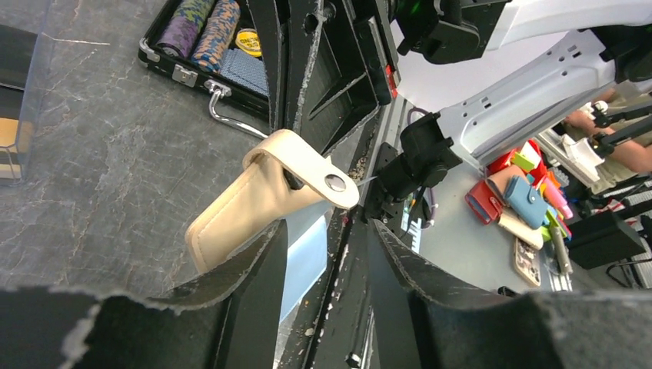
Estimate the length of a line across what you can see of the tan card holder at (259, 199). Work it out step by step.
Physical size ≈ 5.8 cm
Edge pixels: (191, 223), (330, 162)
Size in pixels = √((330 − 191)² + (223 − 162)²) = 152 px
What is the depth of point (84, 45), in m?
0.403
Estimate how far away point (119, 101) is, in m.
0.390
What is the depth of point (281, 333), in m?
0.359
